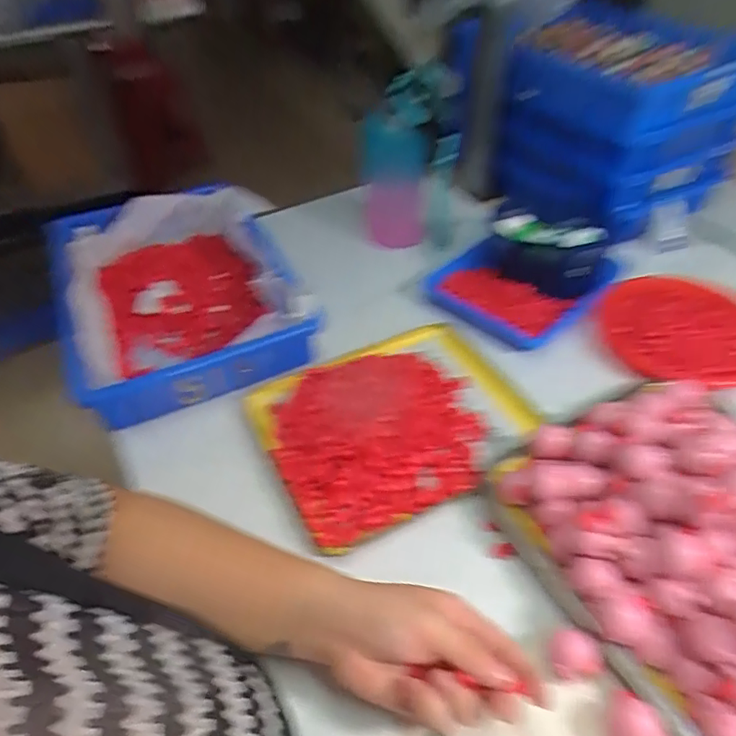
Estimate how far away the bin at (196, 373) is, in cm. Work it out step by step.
Endpoints: (55, 316), (320, 316)
Physical size ≈ 31.7 cm
Size in the image = 320 - 55 = 265 px
Focal length ≈ 550 px
Distance = focal length · physical size / size in the image = 550 · 31.7 / 265 = 65.8 cm
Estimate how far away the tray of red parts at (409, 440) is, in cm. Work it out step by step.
Endpoints: (287, 494), (513, 383)
Physical size ≈ 24.4 cm
Size in the image = √((513 - 287)² + (494 - 383)²) = 252 px
Distance = focal length · physical size / size in the image = 550 · 24.4 / 252 = 53.3 cm
